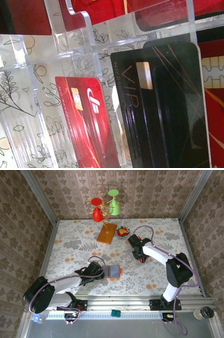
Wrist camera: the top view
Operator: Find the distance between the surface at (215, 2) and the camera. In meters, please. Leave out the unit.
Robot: 0.068
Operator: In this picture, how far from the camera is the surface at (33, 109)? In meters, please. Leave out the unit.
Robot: 0.145
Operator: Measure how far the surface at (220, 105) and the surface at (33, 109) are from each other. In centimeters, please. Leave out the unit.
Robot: 11.6
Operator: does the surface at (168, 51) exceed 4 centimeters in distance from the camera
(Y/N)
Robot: Y
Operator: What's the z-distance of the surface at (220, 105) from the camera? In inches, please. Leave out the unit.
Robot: 2.9
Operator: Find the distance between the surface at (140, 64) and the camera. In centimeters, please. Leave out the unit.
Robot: 8.8
